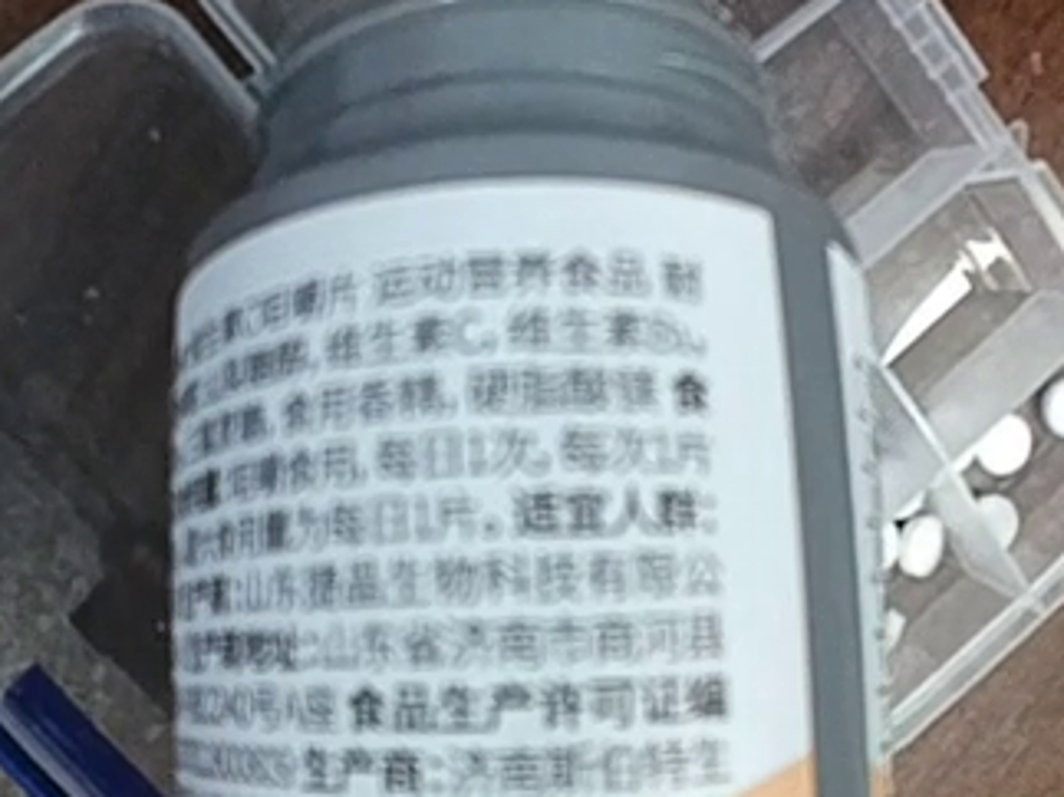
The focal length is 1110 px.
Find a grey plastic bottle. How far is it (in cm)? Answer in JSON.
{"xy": [535, 759], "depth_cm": 5.3}
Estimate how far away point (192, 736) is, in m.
0.063
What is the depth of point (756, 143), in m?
0.073
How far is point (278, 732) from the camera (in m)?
0.057
